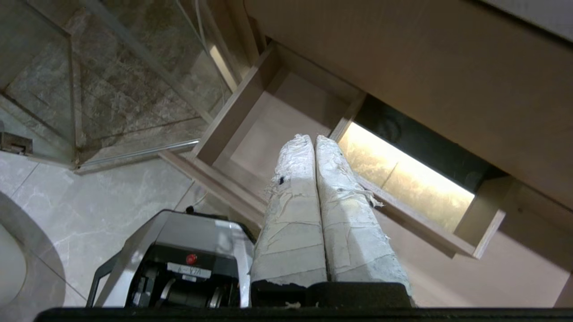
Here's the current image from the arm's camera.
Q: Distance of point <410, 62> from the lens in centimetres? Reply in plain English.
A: It's 46.0 centimeters away.
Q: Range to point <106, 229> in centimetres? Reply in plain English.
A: About 105.6 centimeters.
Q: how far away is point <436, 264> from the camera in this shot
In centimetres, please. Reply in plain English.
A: Roughly 72.2 centimeters from the viewpoint.
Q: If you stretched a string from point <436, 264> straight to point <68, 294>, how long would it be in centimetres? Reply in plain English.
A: I get 120.0 centimeters.
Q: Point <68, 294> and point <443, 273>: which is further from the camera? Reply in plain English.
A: Point <68, 294>, I'd say.
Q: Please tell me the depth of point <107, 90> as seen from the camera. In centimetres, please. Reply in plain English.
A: Estimated at 115.0 centimeters.
